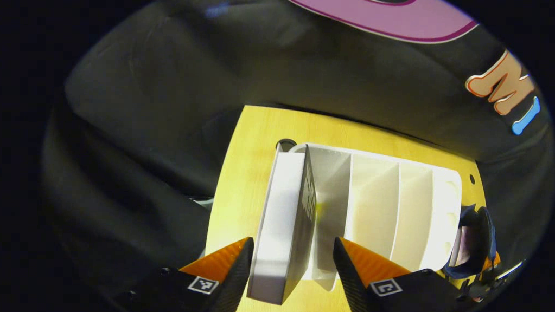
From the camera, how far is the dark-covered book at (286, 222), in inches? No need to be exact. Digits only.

5

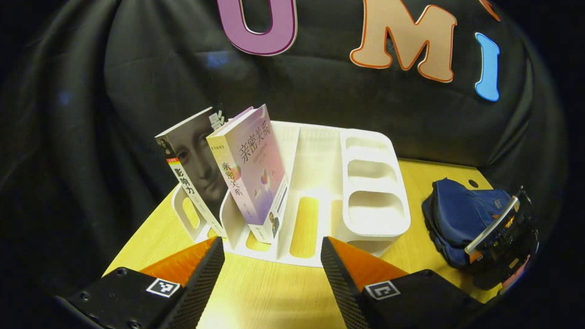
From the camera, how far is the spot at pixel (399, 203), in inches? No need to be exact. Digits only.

10

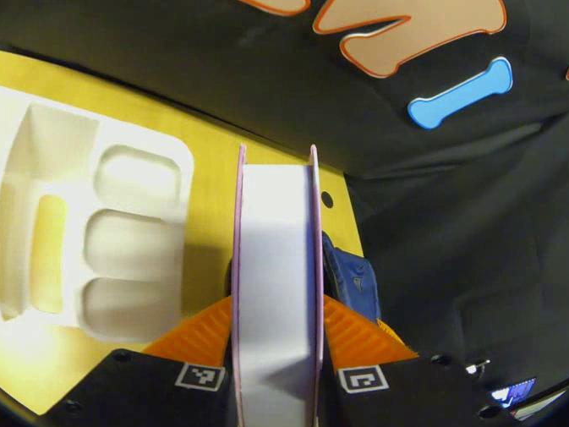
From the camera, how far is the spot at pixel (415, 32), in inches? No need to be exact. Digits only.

10

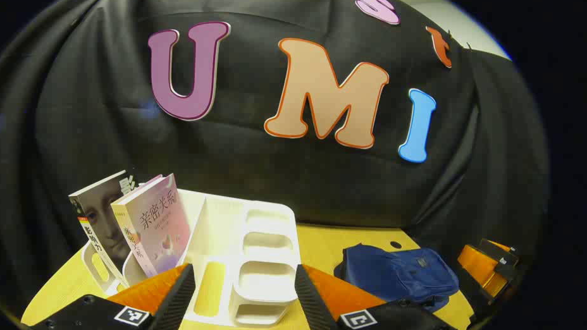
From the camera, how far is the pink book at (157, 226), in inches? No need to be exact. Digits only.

10

